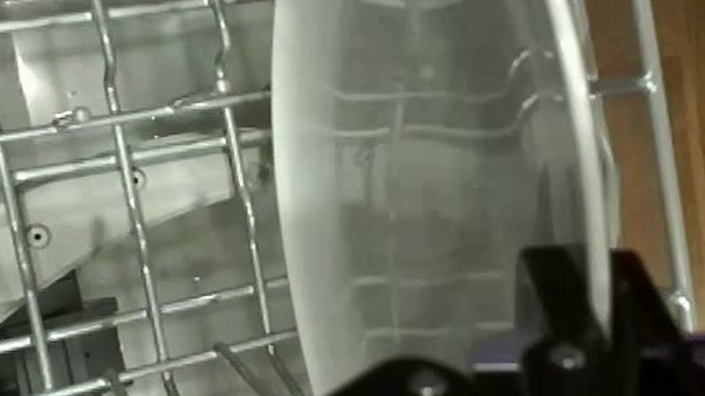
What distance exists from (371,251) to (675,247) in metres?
0.082

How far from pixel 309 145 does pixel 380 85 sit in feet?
0.144

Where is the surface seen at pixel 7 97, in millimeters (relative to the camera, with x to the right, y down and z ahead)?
(-241, -70, 723)

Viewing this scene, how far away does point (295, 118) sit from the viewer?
0.288 meters

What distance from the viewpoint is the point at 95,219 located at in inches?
15.37

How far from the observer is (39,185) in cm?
38.2

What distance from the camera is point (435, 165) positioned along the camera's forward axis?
0.231 metres

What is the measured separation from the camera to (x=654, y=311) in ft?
0.462

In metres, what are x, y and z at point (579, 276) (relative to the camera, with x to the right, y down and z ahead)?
(0.035, 0.012, 0.154)

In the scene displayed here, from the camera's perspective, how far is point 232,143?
15.39 inches

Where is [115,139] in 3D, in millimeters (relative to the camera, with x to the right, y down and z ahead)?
(-84, -21, 366)

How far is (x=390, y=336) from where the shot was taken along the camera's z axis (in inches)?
10.20

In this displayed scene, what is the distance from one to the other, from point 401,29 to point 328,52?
0.036 metres

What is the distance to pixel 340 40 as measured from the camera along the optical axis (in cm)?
25.8

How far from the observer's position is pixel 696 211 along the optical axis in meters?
1.175
